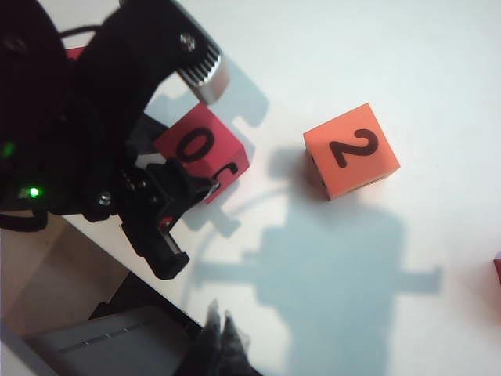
Which side of the orange block located at <348, 148> do I put my fingers on to slide it farther from the gripper, right or left, in the camera view?
[A] right
[B] left
B
Does a push to the left in the image carry the orange block located at <348, 148> away from or toward the red block located at <199, 140>?
[A] toward
[B] away from
A
